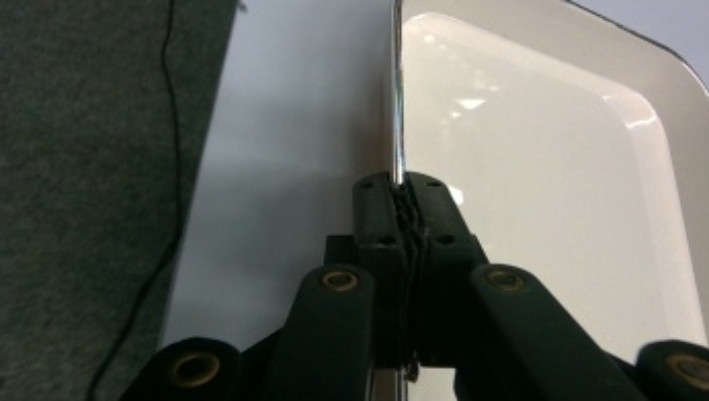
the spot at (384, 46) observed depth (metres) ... 0.154
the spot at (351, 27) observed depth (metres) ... 0.151
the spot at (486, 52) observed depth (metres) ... 0.171
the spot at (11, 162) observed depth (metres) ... 0.640
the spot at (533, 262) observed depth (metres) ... 0.151
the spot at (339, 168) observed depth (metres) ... 0.133
